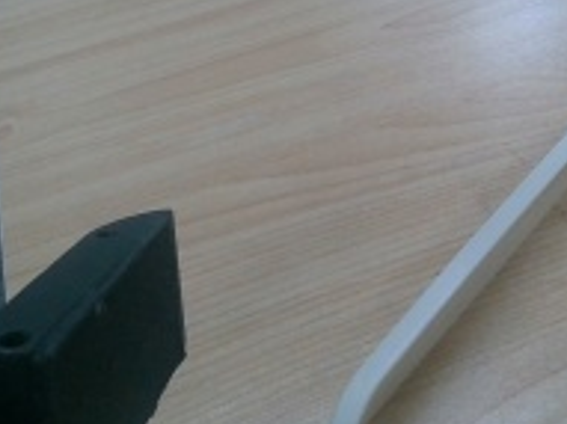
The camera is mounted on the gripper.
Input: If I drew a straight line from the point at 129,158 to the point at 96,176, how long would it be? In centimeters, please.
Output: 1.3 cm.
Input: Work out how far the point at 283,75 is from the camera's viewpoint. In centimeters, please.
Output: 26.0 cm.
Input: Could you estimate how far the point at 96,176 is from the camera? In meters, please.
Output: 0.240 m.
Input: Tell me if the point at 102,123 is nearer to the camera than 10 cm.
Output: No.
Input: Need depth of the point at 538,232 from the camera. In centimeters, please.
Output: 19.4 cm.
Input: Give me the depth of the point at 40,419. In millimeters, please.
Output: 67 mm.
